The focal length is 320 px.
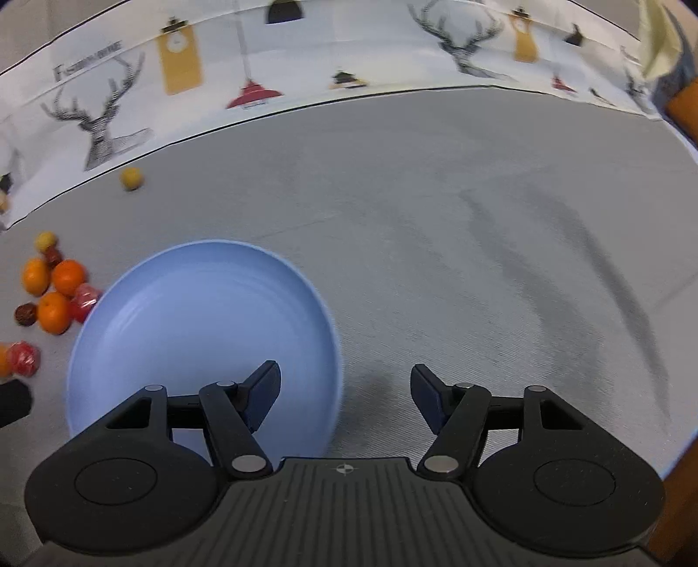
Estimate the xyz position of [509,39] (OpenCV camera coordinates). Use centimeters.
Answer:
(31.1, -48.0, 41.8)

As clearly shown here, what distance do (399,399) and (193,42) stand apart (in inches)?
21.05

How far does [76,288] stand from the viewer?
22.8cm

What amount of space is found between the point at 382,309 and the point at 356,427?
8.3cm

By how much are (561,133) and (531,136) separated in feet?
0.251

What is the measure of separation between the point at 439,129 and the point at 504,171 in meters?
0.095

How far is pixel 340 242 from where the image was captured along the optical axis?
257mm

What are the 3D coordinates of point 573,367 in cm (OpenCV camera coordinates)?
(16.7, 5.5, 19.2)

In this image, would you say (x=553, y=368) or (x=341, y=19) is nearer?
(x=553, y=368)

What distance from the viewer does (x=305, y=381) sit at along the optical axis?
0.637ft

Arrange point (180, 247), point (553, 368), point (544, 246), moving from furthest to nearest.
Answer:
point (544, 246)
point (180, 247)
point (553, 368)

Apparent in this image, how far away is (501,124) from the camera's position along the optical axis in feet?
1.174

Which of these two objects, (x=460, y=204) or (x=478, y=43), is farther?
(x=478, y=43)

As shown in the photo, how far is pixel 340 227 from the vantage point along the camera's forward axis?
0.872ft

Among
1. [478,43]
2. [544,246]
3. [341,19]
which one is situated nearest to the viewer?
[544,246]

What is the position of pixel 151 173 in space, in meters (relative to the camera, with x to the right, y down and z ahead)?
(-0.234, -0.143, 0.322)

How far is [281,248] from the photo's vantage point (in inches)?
10.10

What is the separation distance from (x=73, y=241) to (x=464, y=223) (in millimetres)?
415

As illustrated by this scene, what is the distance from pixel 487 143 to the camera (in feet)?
1.088

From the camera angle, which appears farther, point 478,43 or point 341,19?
point 478,43

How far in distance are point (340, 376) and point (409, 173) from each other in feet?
0.704

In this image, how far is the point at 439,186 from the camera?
0.290 meters

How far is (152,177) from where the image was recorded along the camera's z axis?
12.48 inches
